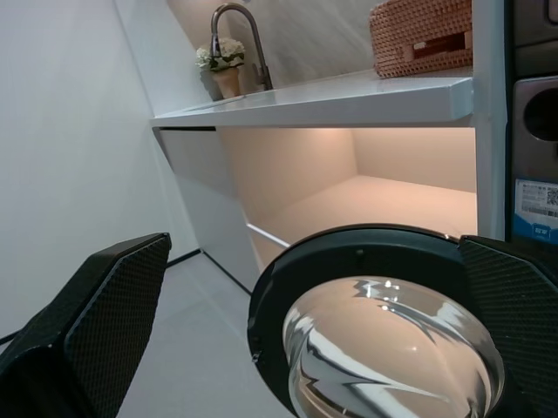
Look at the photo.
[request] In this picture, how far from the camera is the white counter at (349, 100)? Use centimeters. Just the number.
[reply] 48.3
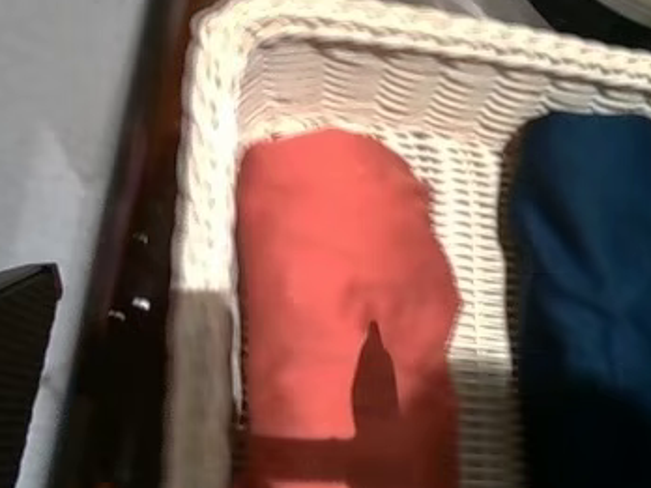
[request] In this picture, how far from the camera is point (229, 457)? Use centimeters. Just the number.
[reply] 24.5
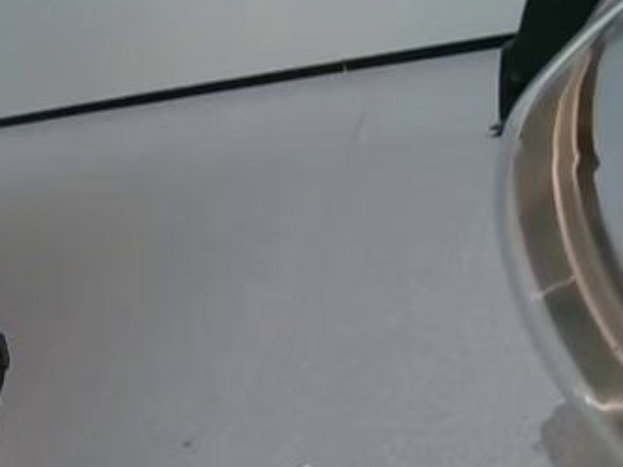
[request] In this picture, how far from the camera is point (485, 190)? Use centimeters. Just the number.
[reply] 128.4
